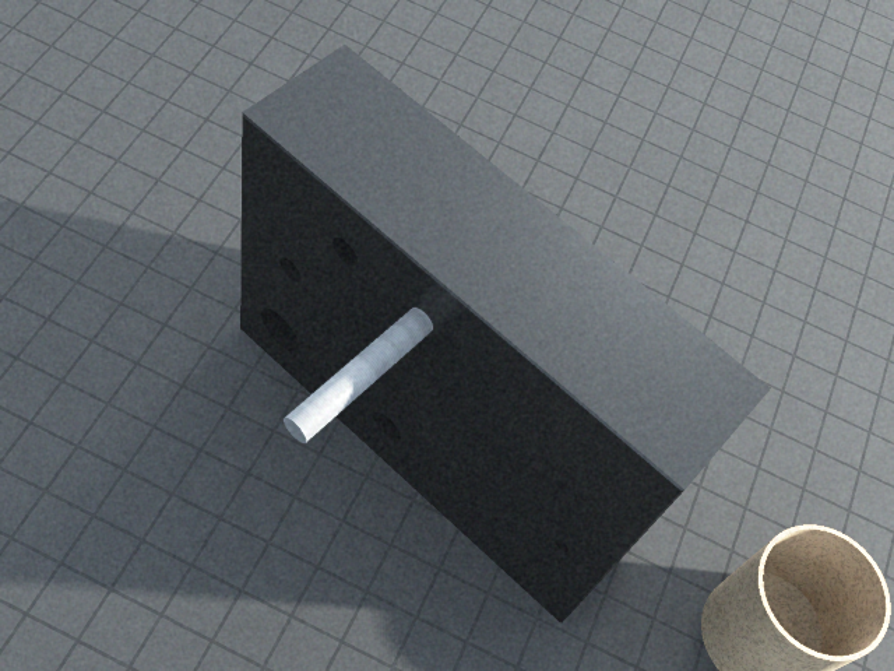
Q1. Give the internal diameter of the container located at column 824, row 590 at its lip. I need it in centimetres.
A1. 3.4

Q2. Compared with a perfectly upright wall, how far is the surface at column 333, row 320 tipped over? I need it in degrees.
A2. 0

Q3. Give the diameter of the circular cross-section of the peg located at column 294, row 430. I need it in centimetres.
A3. 0.7

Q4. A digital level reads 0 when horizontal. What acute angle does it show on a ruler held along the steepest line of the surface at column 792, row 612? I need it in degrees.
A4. 0

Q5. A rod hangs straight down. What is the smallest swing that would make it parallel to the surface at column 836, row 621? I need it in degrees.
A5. 1

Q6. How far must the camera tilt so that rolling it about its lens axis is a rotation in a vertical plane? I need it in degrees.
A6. 58

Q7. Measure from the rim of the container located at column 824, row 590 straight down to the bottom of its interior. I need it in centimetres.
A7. 3.7

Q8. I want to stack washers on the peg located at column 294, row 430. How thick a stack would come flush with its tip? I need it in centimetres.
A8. 4.2

